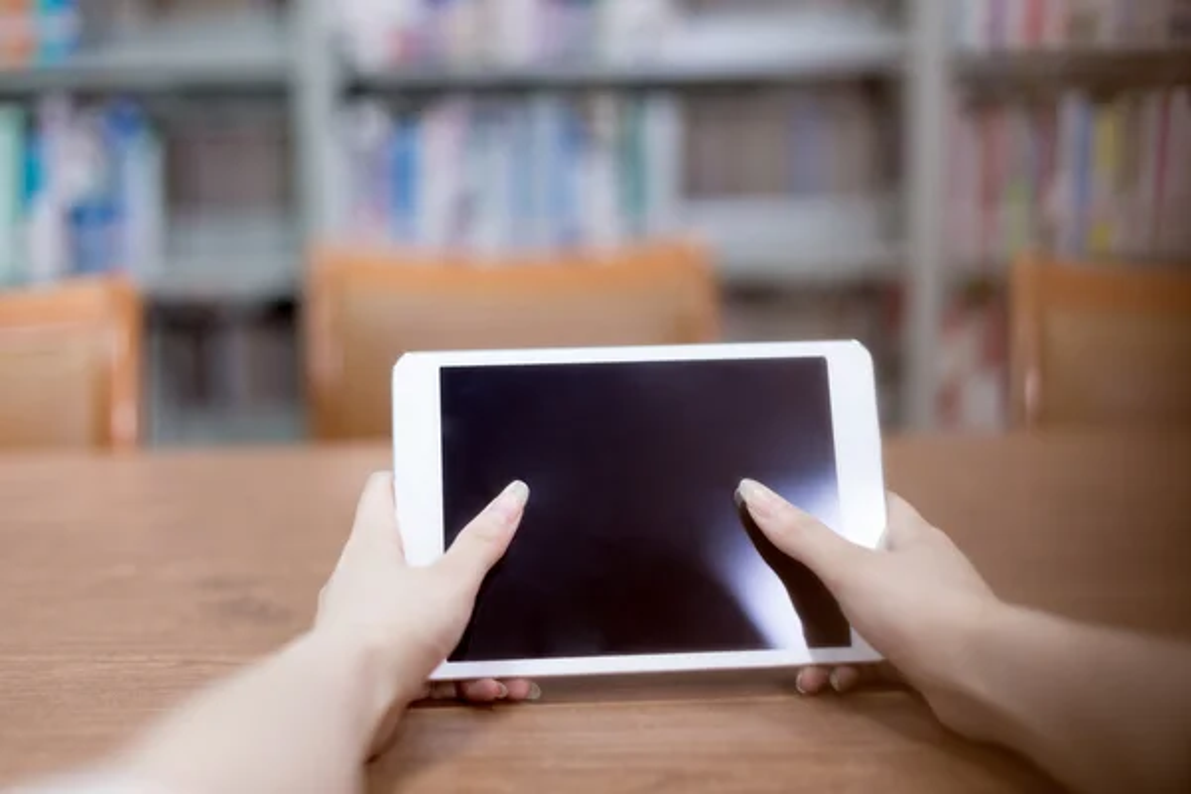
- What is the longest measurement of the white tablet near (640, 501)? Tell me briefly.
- The object referred to as the white tablet near (640, 501) is roughly 8.6 inches long.
